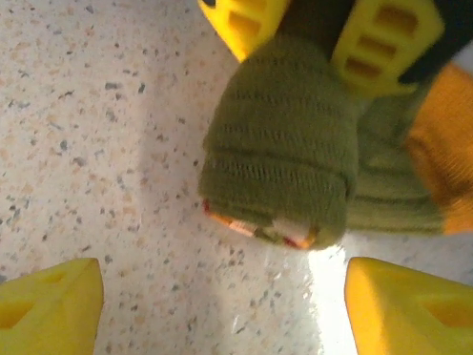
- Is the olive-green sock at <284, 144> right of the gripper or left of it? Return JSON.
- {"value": "right"}
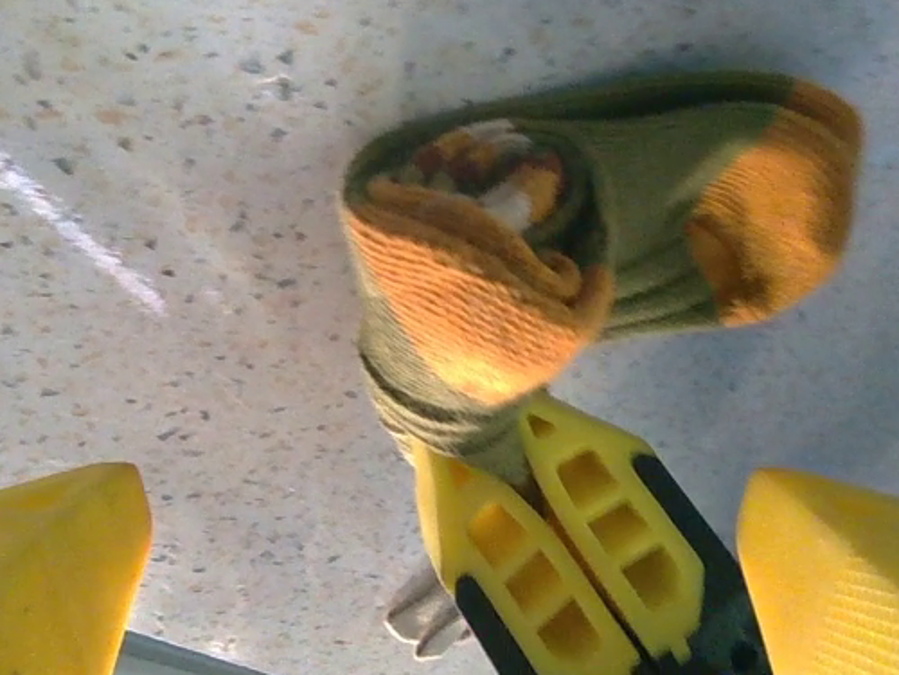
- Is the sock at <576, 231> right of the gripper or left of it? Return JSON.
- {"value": "right"}
